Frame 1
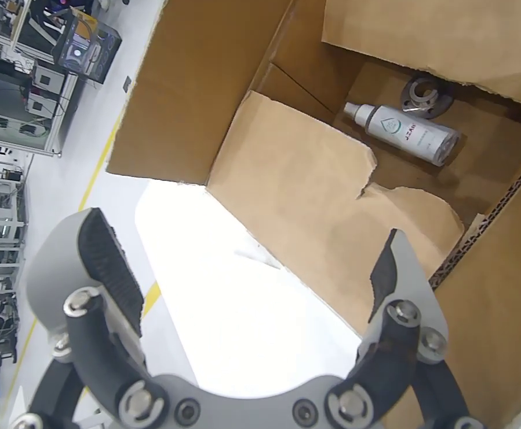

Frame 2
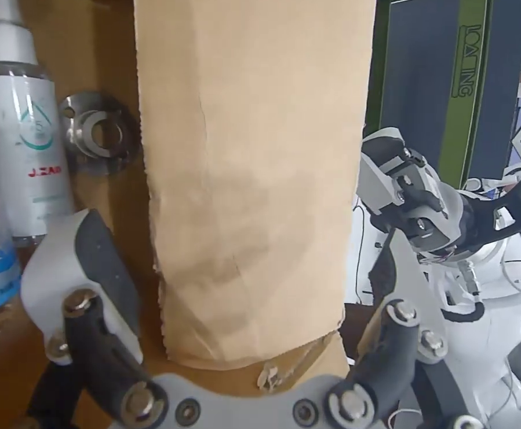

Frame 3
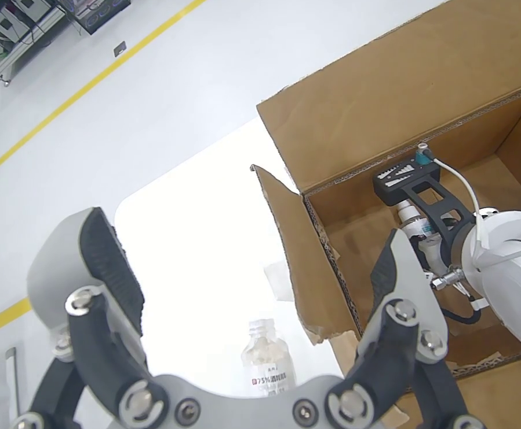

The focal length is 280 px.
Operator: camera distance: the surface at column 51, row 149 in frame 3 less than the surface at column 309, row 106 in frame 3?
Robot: No
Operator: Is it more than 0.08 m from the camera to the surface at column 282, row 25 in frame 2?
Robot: Yes
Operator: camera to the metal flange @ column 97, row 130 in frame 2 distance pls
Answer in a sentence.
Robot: Its depth is about 0.174 m.
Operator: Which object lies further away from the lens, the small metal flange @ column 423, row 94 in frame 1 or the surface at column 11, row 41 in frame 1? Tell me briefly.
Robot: Farther: the surface at column 11, row 41 in frame 1
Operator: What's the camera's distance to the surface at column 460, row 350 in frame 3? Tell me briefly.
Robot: Roughly 0.359 m.
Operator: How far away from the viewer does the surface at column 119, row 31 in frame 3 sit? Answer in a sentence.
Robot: I'd estimate 2.157 m.
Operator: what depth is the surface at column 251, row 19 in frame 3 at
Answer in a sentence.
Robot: Its depth is about 1.664 m.
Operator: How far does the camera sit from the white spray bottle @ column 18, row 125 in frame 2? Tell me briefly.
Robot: 0.129 m from the camera.
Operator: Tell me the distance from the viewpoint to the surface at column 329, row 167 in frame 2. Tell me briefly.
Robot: Approximately 0.155 m.
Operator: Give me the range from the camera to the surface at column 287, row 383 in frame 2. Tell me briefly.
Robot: Roughly 0.151 m.
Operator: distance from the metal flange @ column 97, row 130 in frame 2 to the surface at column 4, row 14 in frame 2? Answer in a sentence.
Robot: That's roughly 0.072 m.
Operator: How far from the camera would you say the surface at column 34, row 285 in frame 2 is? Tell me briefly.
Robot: 0.074 m or so.
